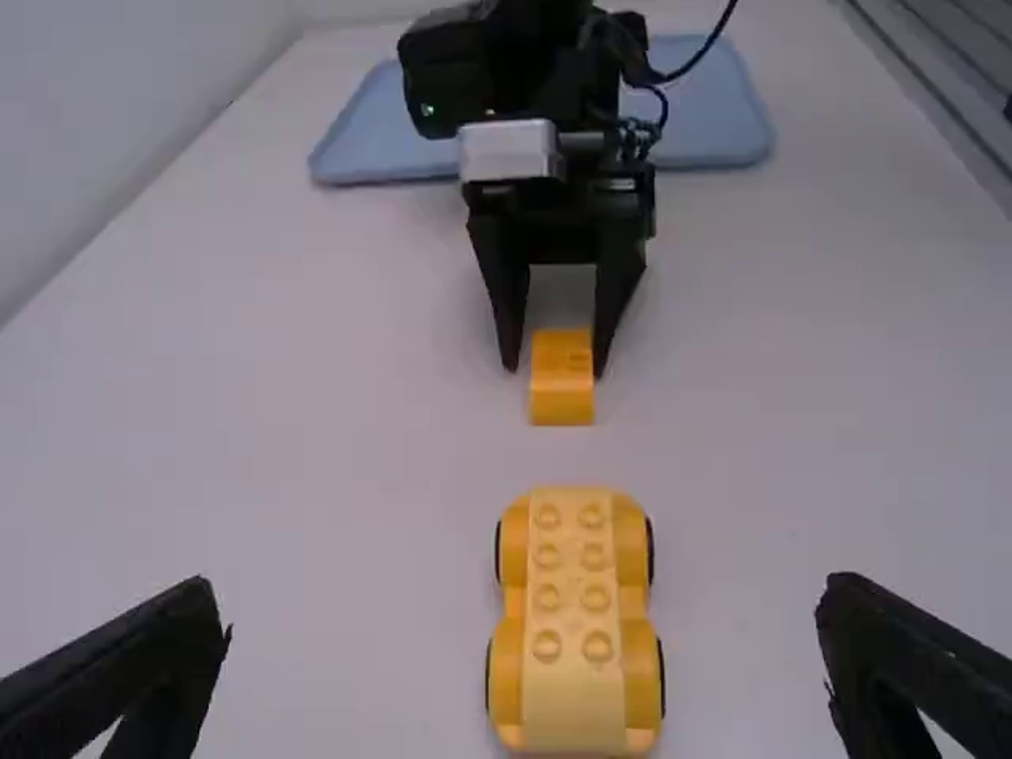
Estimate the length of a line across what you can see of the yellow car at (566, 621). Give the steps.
Real size ~ 5.0 cm
Edge pixels: (502, 621), (647, 621)
Apparent size = 647 - 502 = 145 px
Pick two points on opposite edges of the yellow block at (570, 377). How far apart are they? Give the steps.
Real size ~ 3.0 cm
Edge pixels: (532, 377), (592, 377)
Apparent size = 592 - 532 = 60 px
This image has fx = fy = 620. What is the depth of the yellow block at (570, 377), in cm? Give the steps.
Depth = focal length * real size / apparent size = 620 * 3.0 / 60 = 31.0 cm
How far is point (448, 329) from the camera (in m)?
0.373
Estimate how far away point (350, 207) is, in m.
0.490
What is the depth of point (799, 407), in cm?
30.5
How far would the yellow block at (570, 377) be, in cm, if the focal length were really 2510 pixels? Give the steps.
Depth = focal length * real size / apparent size = 2510 * 3.0 / 60 = 125.5 cm
